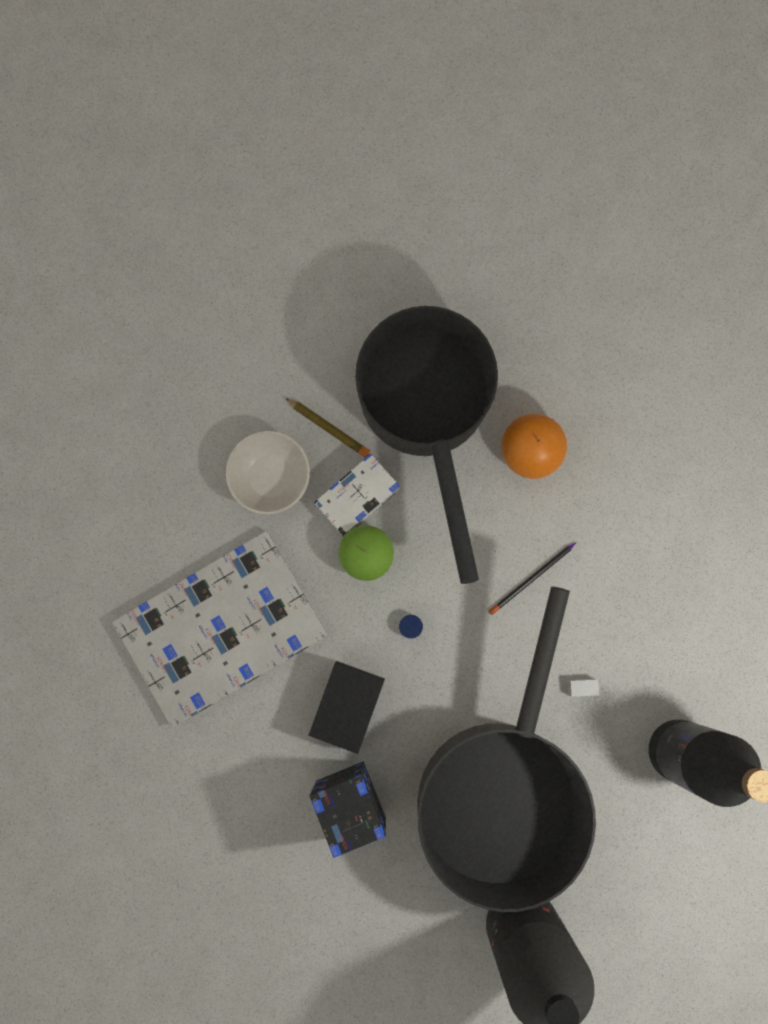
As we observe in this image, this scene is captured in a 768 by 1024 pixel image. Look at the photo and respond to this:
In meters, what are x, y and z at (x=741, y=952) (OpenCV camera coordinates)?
(0.432, 0.532, 1.309)

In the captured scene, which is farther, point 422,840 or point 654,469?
point 654,469

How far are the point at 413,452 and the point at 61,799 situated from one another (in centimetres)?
60.8

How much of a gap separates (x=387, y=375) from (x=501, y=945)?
687 mm

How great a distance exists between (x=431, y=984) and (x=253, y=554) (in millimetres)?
563

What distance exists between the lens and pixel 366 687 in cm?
129.4

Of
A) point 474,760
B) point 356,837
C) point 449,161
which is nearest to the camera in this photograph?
point 356,837

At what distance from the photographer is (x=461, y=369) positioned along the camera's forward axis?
138.1cm

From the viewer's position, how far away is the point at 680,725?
4.197ft

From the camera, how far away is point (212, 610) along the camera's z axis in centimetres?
133.9

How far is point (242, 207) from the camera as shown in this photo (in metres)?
1.409

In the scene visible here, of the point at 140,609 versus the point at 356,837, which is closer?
the point at 356,837

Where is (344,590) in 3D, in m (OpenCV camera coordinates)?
(-0.049, 0.098, 1.356)

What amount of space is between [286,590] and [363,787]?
0.267 meters

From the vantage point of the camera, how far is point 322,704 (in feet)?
4.239

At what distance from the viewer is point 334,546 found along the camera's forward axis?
1362 millimetres

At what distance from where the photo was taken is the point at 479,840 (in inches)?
51.96

